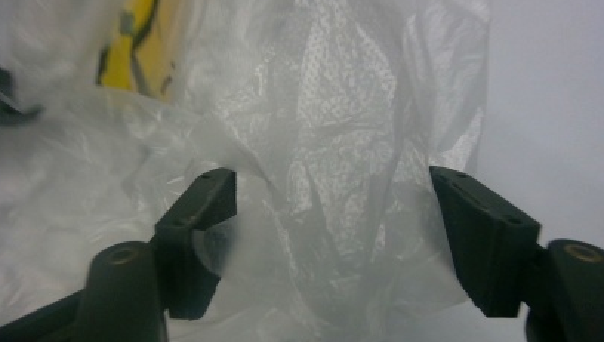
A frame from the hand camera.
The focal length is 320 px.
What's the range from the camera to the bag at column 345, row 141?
0.136 meters
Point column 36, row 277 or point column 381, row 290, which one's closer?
point column 381, row 290
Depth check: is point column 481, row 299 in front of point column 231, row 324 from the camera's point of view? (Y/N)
Y
